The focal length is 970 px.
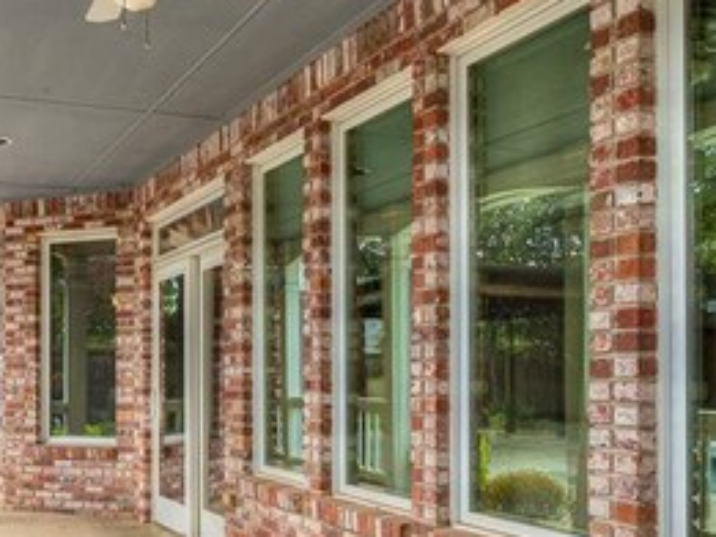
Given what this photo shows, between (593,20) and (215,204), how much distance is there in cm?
349

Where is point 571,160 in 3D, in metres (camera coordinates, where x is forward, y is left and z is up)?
(3.40, -0.69, 0.35)

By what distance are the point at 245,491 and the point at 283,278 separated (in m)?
1.21

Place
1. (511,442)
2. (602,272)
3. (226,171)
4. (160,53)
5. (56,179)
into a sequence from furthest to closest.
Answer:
(56,179)
(226,171)
(160,53)
(511,442)
(602,272)

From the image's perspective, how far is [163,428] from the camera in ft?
23.5

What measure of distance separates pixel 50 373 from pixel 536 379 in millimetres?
5484

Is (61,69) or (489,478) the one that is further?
(61,69)

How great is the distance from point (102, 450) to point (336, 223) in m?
3.87

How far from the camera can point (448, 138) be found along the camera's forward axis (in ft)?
12.8

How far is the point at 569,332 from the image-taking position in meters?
3.34

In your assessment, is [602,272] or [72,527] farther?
[72,527]

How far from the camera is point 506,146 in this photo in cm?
371

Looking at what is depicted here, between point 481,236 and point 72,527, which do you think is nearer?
point 481,236

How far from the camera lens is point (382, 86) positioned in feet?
14.0

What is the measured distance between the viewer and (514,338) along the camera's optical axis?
3588mm

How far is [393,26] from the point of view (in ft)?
13.5

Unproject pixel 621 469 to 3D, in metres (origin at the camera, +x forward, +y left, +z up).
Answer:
(2.91, -0.74, -0.59)

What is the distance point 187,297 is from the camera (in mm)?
6638

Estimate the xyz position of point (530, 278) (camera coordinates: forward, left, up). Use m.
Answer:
(3.53, -0.58, -0.04)

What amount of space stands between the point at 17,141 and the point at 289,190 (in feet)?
5.99

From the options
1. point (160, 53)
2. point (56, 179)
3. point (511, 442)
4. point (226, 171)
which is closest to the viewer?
point (511, 442)

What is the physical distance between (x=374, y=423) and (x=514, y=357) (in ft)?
3.49

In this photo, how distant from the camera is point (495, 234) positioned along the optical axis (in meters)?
3.72
